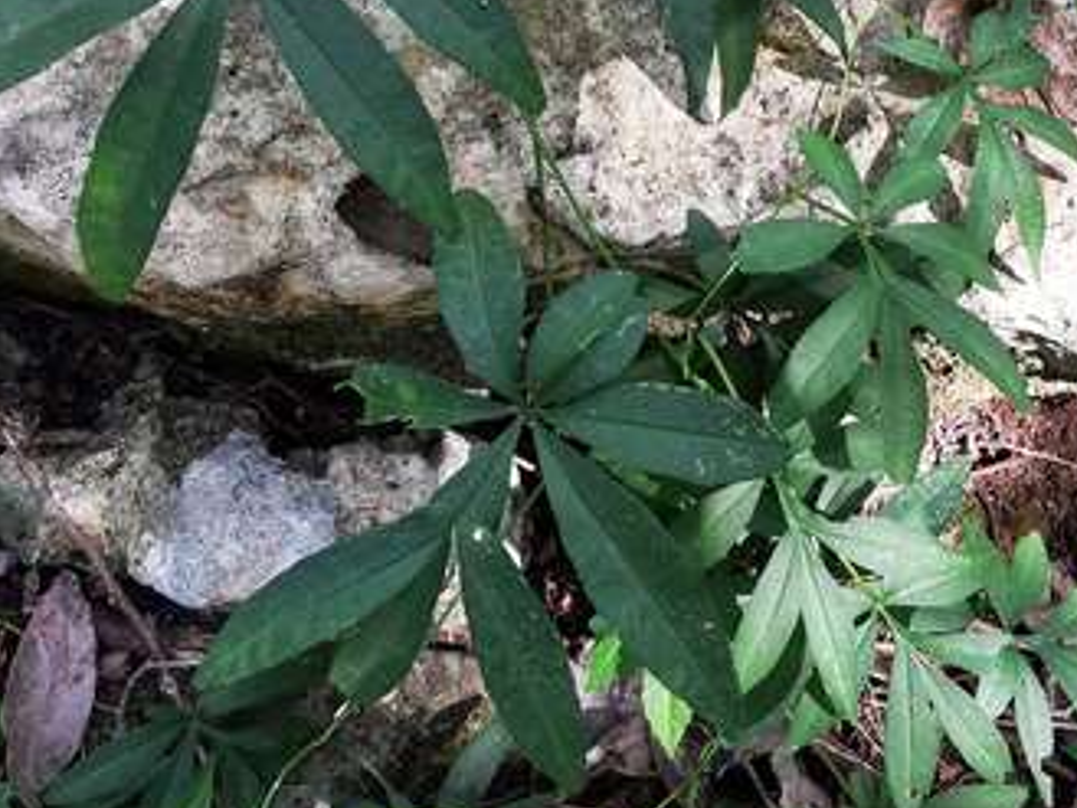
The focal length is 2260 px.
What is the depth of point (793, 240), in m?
0.822
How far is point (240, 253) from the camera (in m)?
0.848
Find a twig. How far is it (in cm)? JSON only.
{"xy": [27, 466], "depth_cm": 90.5}
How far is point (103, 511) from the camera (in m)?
0.901
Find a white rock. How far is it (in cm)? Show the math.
Location: (234, 528)
Opposite edges: (135, 577), (322, 482)
Apparent size = sqrt((322 - 135)^2 + (577 - 482)^2) = 210 px
Real size: about 8.3 cm
Depth = focal length * real size / apparent size = 2260 * 8.3 / 210 = 89.3 cm
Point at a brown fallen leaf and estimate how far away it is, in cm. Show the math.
Location: (50, 688)
Opposite edges: (27, 799), (70, 574)
Apparent size = sqrt((70 - 27)^2 + (799 - 574)^2) = 229 px
Real size: about 8.9 cm
Depth = focal length * real size / apparent size = 2260 * 8.9 / 229 = 87.8 cm
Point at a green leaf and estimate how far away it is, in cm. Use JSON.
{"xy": [47, 14], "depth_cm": 69.5}
